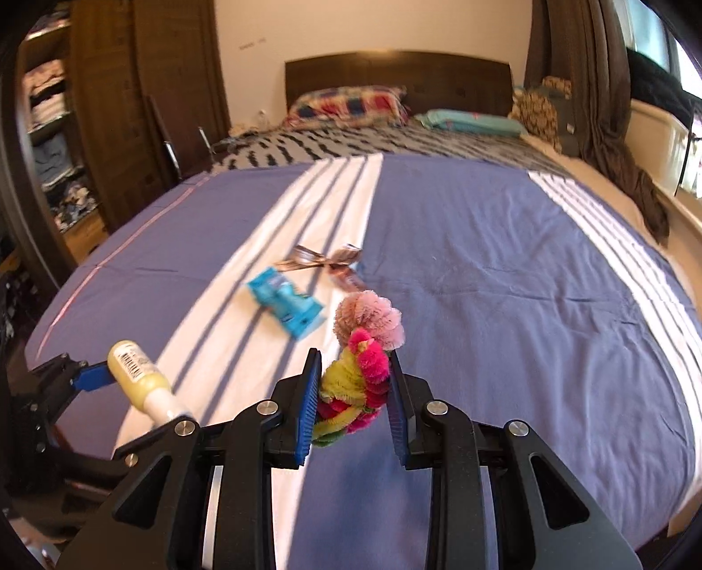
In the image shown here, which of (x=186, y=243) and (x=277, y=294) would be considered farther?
(x=186, y=243)

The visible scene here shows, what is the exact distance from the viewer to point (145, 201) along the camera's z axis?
1196 millimetres

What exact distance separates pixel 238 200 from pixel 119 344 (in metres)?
0.527

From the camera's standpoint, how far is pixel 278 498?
0.143 m

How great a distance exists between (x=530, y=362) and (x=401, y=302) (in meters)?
0.147

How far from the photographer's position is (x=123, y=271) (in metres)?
0.405

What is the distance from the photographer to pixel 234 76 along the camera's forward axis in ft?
4.881

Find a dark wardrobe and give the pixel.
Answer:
(104, 108)

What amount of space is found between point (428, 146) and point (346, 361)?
0.972 metres

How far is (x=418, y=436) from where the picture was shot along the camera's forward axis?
6.6 centimetres

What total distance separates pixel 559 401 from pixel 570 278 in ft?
0.721

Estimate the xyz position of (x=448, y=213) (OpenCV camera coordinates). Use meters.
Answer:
(0.166, -0.122, 0.438)

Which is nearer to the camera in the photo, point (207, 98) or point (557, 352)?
point (557, 352)

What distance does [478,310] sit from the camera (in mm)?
263

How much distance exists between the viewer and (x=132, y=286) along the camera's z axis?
1.196 ft

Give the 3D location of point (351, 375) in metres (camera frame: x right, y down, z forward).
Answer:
(0.000, 0.035, 0.102)

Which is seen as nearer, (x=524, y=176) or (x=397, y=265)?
(x=397, y=265)

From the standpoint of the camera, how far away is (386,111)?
117.8 centimetres
